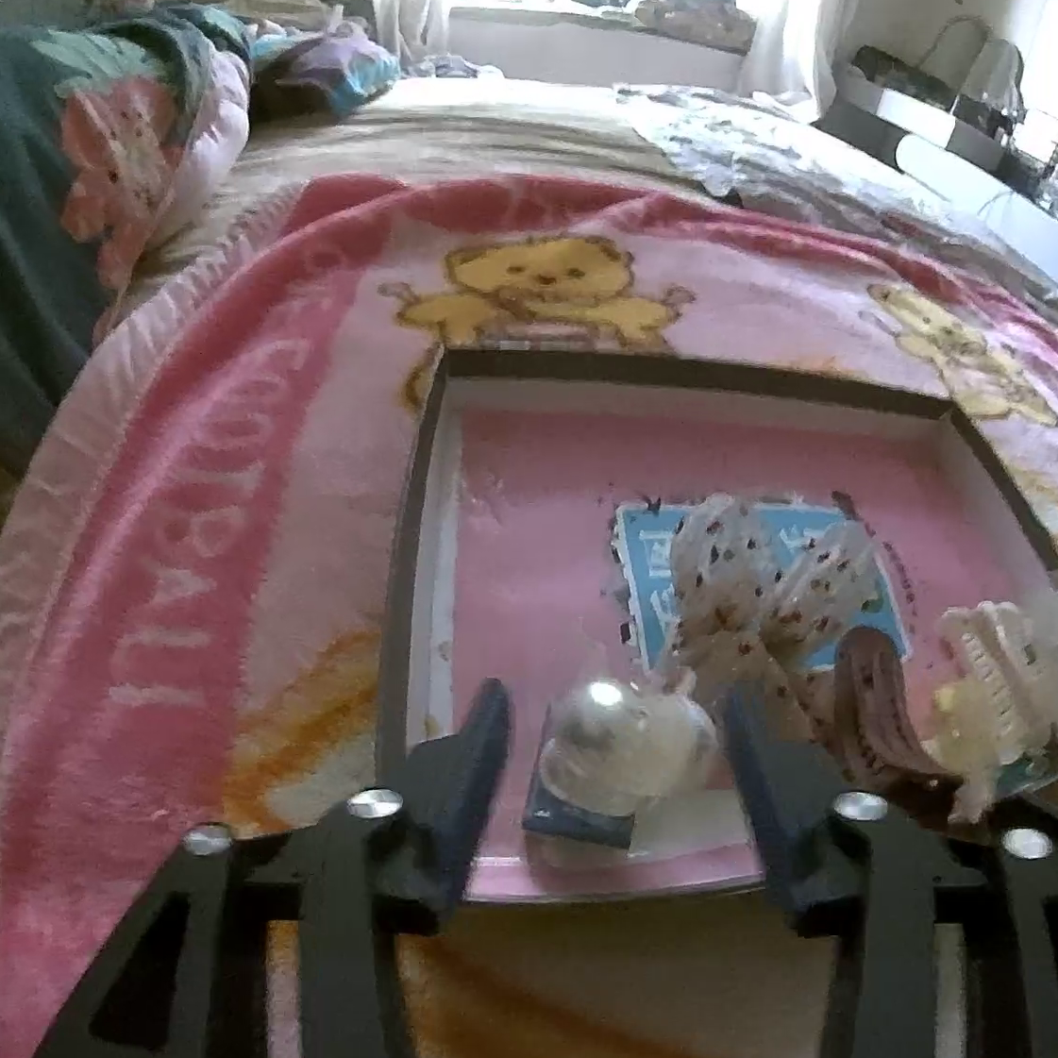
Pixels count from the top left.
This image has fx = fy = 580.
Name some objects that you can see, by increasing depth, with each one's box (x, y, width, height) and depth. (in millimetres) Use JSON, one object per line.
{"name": "dark blue small box", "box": [522, 770, 112, 79], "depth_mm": 147}
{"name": "blue patterned card", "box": [614, 502, 298, 166], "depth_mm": 242}

